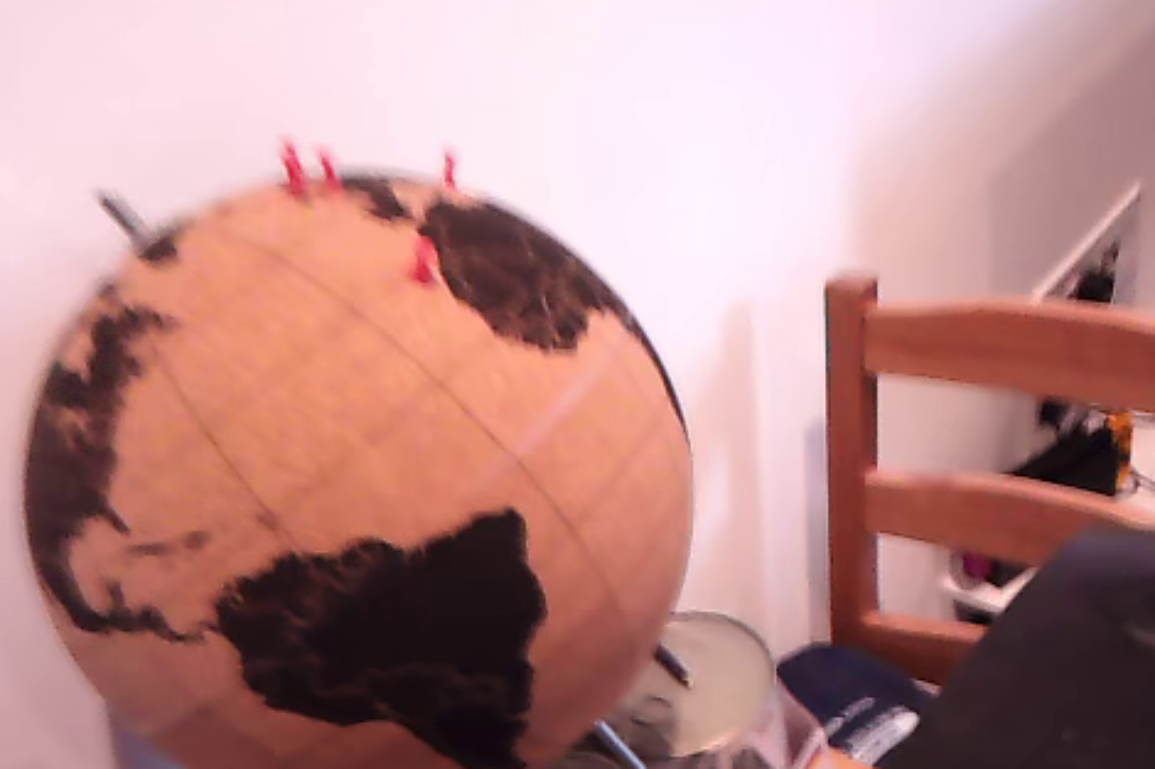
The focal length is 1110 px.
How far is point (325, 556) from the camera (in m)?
0.317
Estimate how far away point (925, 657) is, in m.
0.835
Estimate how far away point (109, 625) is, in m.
0.336
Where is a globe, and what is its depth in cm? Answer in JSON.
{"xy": [362, 485], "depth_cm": 31.6}
